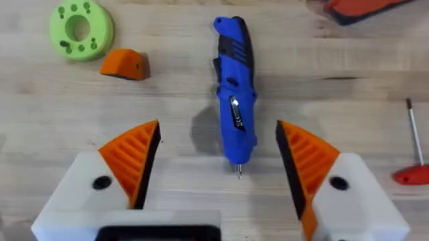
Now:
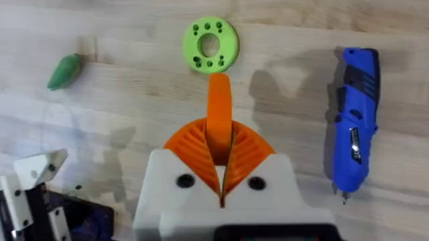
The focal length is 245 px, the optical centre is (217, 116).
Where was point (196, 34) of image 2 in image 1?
[62, 17]
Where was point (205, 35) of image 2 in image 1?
[73, 18]
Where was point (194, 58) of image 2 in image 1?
[61, 43]
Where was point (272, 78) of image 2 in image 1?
[153, 59]
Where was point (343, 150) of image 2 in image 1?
[226, 120]
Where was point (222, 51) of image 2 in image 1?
[93, 33]
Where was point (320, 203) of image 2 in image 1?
[221, 184]
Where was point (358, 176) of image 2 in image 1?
[246, 146]
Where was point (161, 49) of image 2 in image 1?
[28, 40]
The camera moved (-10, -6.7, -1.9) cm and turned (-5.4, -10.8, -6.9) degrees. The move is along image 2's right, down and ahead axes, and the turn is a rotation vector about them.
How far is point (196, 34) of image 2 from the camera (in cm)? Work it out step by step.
Same point in image 1: (62, 17)
Lens distortion: small
With the camera's turn undone = (62, 17) rotated by (5.4, 10.8, 6.9) degrees = (128, -15)
Parallax in x = 128 - 196 = -68 px
Pixels from centre = 128 - 217 = -89 px
Depth = (focal length * move right - pixels from centre * move ahead) / parallax = (245 * (-10) - (-89) * (-1.9)) / (-68) = (-2450 - 169.1) / (-68) = -2619.1 / (-68) = 38.5 cm
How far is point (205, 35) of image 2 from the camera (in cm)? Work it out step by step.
Same point in image 1: (73, 18)
Lens distortion: small
With the camera's turn undone = (73, 18) rotated by (5.4, 10.8, 6.9) degrees = (138, -14)
Parallax in x = 138 - 205 = -67 px
Pixels from centre = 138 - 217 = -79 px
Depth = (focal length * move right - pixels from centre * move ahead) / parallax = (245 * (-10) - (-79) * (-1.9)) / (-67) = (-2450 - 150.1) / (-67) = -2600.1 / (-67) = 38.8 cm
